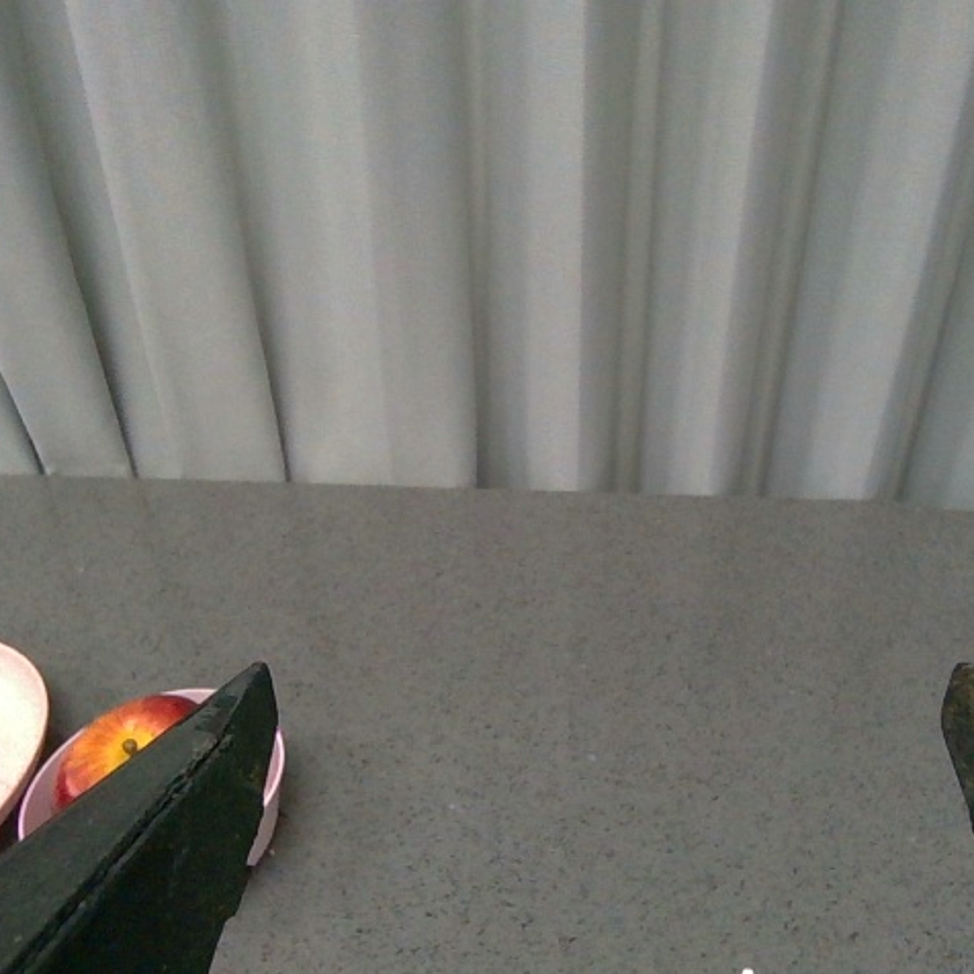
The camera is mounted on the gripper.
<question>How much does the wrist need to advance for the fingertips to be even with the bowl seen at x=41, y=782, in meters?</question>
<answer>0.198m</answer>
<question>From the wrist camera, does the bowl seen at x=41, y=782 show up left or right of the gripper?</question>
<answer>left</answer>
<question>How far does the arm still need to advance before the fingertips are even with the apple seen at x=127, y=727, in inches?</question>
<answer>8.2in</answer>
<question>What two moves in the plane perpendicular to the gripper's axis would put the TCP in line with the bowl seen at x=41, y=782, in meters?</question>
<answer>left: 0.248m; down: 0.250m</answer>
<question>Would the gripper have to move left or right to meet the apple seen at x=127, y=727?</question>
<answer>left</answer>
